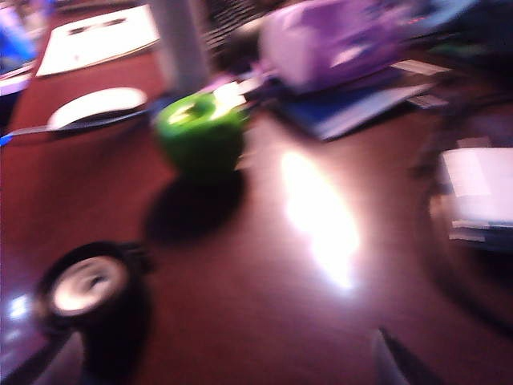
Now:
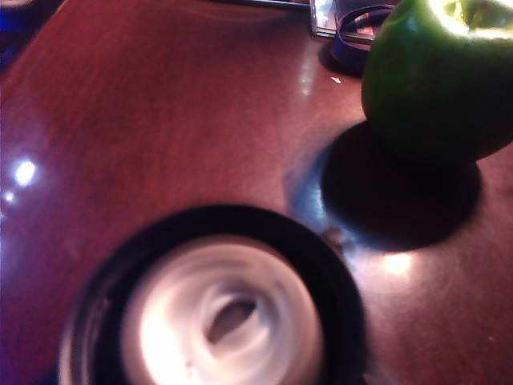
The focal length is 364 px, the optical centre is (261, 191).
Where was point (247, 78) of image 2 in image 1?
[116, 172]
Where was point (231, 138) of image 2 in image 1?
[109, 210]
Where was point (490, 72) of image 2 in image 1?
[196, 140]
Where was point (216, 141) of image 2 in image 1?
[101, 215]
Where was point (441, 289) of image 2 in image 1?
[215, 241]
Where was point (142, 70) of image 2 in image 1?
[54, 192]
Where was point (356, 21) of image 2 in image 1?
hidden
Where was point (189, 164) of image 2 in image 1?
[88, 232]
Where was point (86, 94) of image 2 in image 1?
[26, 218]
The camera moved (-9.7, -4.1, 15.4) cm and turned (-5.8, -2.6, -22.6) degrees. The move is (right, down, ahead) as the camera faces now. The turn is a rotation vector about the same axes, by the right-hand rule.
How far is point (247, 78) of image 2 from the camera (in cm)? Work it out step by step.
Match in image 1: (116, 172)
Lens distortion: small
Corrected for the turn = (116, 172) rotated by (5.8, 2.6, 22.6) degrees = (158, 85)
Shift in x = 158 - 247 = -89 px
Pixels from centre = 158 - 261 = -103 px
Depth = (focal length * move right - pixels from centre * move ahead) / shift = (364 * (-9.7) - (-103) * 15.4) / (-89) = (-3530.8 - (-1586.2)) / (-89) = -1944.6 / (-89) = 21.8 cm
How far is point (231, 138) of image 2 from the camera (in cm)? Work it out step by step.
Match in image 1: (109, 210)
Lens distortion: small
Corrected for the turn = (109, 210) rotated by (5.8, 2.6, 22.6) degrees = (138, 118)
Shift in x = 138 - 231 = -93 px
Pixels from centre = 138 - 261 = -123 px
Depth = (focal length * move right - pixels from centre * move ahead) / shift = (364 * (-9.7) - (-123) * 15.4) / (-93) = (-3530.8 - (-1894.2)) / (-93) = -1636.6 / (-93) = 17.6 cm
